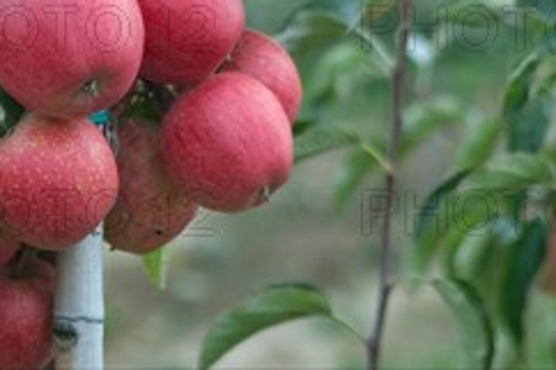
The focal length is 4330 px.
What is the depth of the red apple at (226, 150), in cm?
195.9
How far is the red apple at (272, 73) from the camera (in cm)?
202.0
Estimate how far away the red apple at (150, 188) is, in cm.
199.0
